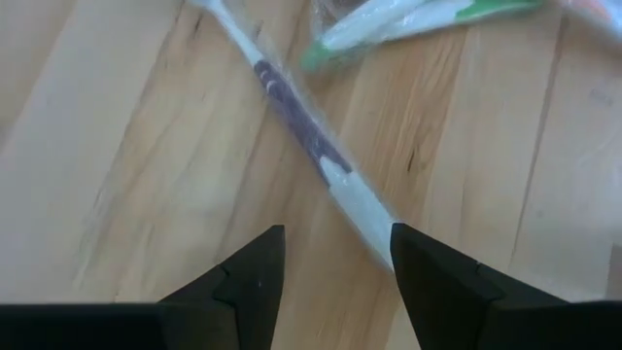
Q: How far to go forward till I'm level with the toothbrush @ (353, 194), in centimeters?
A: That'd be 2.5 cm.
